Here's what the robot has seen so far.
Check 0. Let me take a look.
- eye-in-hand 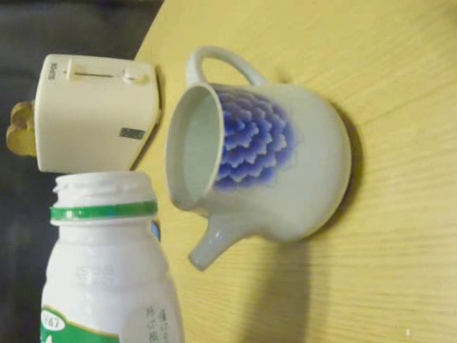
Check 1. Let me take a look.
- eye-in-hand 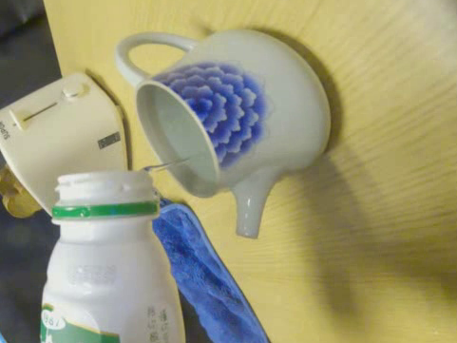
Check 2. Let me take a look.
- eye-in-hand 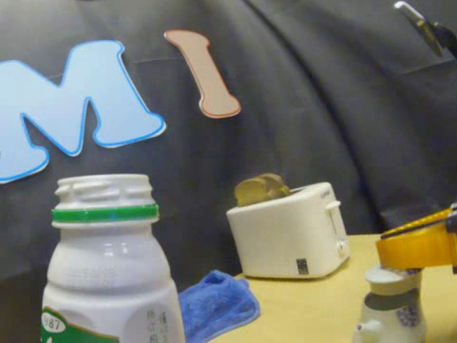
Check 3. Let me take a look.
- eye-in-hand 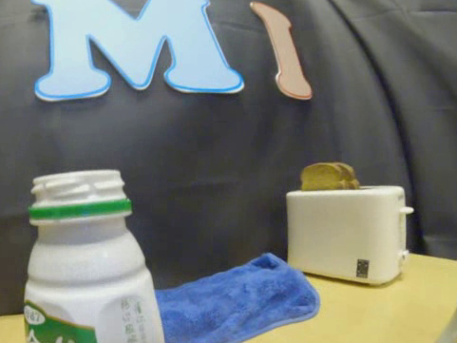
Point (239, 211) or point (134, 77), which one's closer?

Point (134, 77).

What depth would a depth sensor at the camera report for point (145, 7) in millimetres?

493 mm.

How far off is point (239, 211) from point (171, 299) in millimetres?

220 mm.

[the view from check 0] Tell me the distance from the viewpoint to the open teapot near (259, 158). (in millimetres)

121 mm.

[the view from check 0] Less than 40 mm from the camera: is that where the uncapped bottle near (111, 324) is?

Nope.

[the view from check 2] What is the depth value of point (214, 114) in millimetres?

744 mm.

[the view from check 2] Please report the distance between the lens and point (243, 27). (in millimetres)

953 mm.

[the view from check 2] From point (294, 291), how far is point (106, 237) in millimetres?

443 mm.

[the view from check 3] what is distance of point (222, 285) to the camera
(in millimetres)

373 mm.

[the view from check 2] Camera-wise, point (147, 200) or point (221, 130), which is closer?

Point (147, 200).

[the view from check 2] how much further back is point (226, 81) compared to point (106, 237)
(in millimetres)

728 mm.

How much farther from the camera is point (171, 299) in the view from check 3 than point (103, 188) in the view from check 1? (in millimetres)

266 mm.

